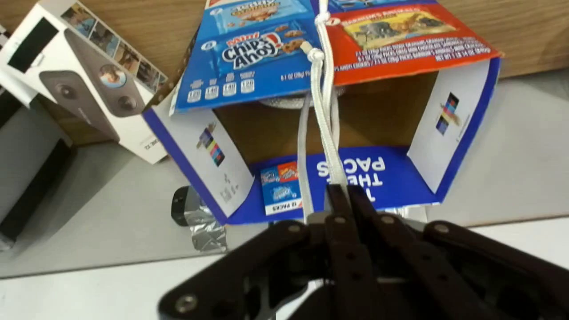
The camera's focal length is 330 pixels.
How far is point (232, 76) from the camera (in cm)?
24.5
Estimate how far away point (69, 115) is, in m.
0.52
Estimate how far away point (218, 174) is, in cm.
32.0
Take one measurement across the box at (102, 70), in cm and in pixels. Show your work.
Real span ≈ 12.4 cm
Endpoints: (75, 115), (123, 39)
Apparent span = √((123 - 75)² + (115 - 39)²) = 90 px
